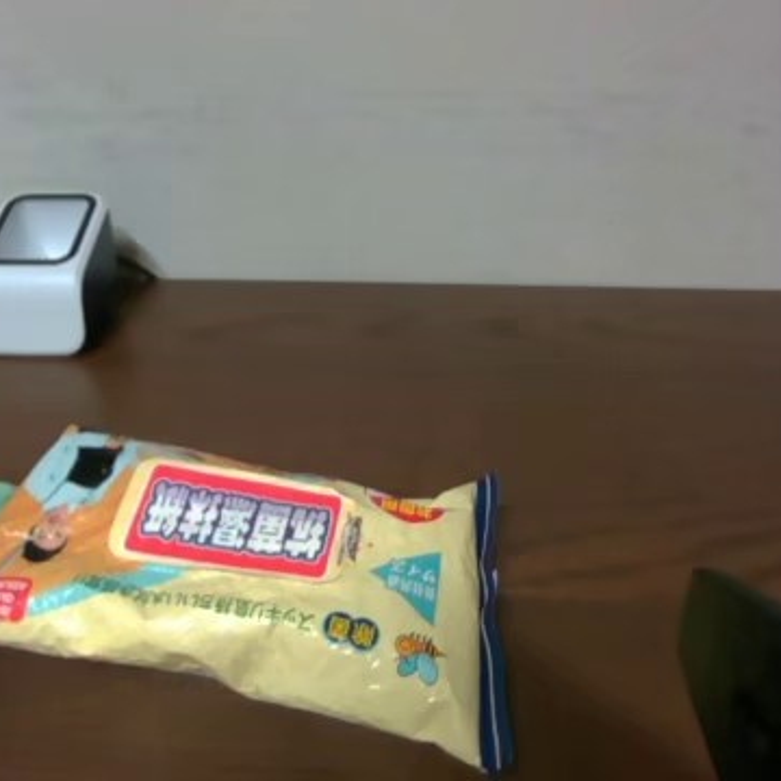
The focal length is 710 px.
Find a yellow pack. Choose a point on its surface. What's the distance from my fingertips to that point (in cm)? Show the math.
Where the fingertips would meet: pixel (302, 646), depth ≈ 9.5 cm
Yellow pack: pixel (168, 556), depth ≈ 27.1 cm
Forward = object depth - fingertip depth = 27.1 - 9.5 = 17.6 cm
Right of the fingertips ≈ -5.2 cm
Down from the fingertips ≈ 3.0 cm
Straight-line distance = sqrt(forward^2 + right^2 + down^2) = sqrt(17.6^2 + (-5.2)^2 + 3.0^2) = 18.6 cm
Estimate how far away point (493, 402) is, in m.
0.43
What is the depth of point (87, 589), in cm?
26.0
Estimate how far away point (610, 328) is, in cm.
51.2
